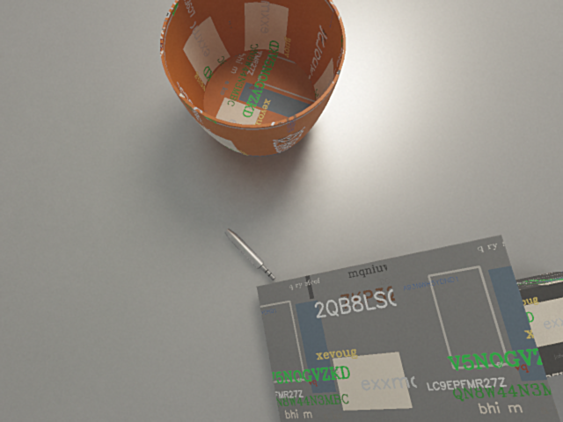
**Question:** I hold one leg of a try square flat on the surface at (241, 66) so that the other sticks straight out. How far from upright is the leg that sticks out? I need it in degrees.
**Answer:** 0°.

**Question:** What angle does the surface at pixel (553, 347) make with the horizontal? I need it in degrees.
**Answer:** 0°.

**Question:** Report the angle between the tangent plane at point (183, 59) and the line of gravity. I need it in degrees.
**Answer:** 7°.

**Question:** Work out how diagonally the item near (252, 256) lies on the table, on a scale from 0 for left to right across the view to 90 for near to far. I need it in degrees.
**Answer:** 45°.

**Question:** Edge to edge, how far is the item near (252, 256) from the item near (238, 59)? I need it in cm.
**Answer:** 5.8 cm.

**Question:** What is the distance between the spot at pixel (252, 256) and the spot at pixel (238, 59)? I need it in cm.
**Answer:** 16.4 cm.

